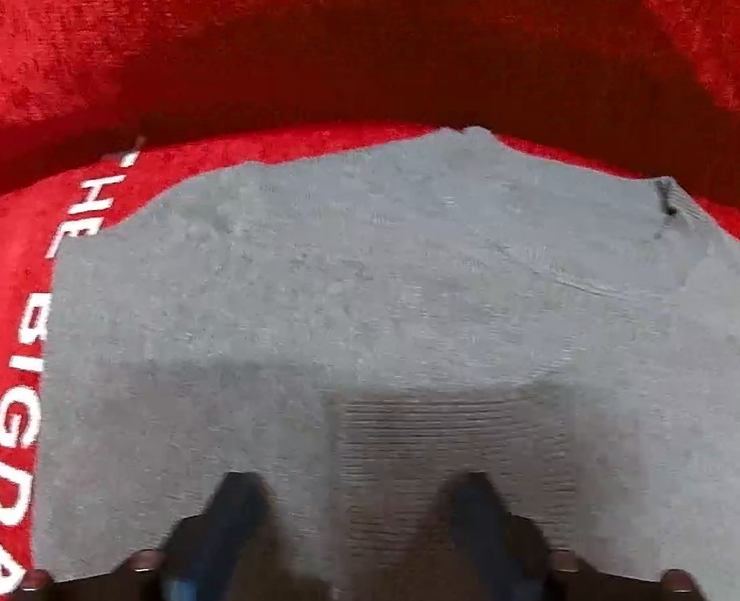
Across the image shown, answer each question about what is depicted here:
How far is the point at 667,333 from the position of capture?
6.03 inches

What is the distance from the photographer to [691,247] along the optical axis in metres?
0.178

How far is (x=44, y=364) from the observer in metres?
0.135

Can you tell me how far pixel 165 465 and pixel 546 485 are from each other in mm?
129

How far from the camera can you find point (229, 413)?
125mm

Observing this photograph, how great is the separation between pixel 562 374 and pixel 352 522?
92 millimetres

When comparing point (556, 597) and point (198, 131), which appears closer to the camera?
point (556, 597)

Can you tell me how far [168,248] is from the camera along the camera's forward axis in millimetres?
161

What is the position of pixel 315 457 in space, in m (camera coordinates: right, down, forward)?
(-0.016, 0.047, 0.116)

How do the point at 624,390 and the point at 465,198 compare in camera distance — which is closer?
the point at 624,390

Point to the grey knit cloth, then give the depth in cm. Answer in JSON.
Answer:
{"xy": [419, 319], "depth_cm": 14.5}

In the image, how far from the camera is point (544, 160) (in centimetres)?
20.9

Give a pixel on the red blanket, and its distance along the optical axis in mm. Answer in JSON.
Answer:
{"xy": [353, 40], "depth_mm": 177}

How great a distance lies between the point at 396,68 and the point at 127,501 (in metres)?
0.232

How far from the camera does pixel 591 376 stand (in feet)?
0.453

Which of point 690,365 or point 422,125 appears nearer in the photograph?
point 690,365

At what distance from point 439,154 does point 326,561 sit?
0.188m

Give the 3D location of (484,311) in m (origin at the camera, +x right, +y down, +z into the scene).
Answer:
(0.043, 0.003, 0.150)

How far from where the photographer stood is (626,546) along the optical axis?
10.6 centimetres
